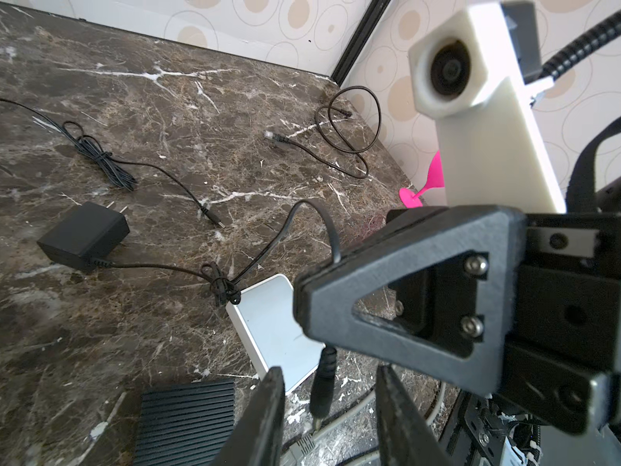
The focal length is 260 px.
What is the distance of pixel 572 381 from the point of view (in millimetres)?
75

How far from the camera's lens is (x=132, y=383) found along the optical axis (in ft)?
0.719

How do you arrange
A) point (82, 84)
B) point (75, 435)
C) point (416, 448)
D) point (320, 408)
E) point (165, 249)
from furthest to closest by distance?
point (82, 84) > point (165, 249) > point (75, 435) > point (320, 408) > point (416, 448)

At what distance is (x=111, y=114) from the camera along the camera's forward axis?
0.338m

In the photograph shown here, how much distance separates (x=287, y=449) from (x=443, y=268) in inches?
9.26

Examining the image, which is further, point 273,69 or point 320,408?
point 273,69

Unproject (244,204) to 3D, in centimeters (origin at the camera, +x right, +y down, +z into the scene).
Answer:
(-8.9, -3.6, 36.4)

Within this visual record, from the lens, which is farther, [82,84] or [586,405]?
[82,84]

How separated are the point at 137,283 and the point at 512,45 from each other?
30.9 cm

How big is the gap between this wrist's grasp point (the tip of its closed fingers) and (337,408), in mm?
228

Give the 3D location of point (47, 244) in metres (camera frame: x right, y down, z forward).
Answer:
(-0.206, 0.009, 0.220)

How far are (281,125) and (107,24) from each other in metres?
0.303

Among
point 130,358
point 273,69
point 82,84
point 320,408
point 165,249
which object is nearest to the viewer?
point 320,408

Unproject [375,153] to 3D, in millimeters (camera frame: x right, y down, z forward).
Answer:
(166, -186, 643)

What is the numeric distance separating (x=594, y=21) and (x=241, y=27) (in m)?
0.663

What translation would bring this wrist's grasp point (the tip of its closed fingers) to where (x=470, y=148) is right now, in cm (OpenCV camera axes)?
(6.9, -8.8, 2.2)

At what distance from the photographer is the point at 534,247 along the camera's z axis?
96mm

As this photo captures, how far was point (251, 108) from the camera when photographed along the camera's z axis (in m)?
0.486

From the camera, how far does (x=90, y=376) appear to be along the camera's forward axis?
0.210m

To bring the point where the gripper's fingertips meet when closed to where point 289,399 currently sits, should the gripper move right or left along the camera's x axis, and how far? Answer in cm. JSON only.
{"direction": "left", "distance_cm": 2.6}

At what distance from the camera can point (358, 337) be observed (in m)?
0.082

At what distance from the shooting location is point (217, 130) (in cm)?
41.5

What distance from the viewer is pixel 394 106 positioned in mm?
717

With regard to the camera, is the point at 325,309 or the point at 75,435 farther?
the point at 75,435

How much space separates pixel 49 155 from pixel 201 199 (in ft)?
0.462

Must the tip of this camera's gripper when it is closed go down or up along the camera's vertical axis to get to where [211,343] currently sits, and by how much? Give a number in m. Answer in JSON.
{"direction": "down", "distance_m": 0.048}

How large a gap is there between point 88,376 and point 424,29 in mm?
835
